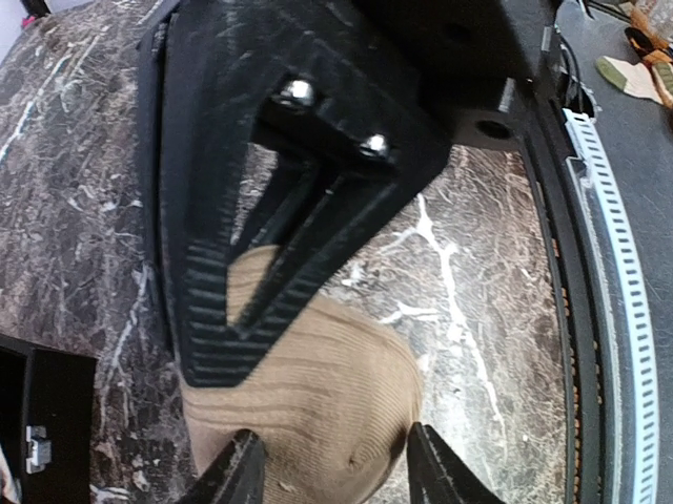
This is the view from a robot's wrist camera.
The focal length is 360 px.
Under 40 centimeters from the camera, point <607, 366>? Answer: yes
distance from camera to point <496, 86> in cm? Answer: Somewhere near 6.0 centimeters.
Point <373, 186> is less than 4 centimeters from camera, true? Answer: no
Report the point-to-point distance between point <379, 96> and point <357, 175>. Measure in cm. Answer: Roughly 2.2 centimeters in a straight line.
Determine the additional camera distance of point <357, 175> over point <178, 238>. Measure in cm. Answer: 2.2 centimeters.
How far from the camera would you say point <379, 96> is in cm? Answer: Its depth is about 6.4 centimeters.
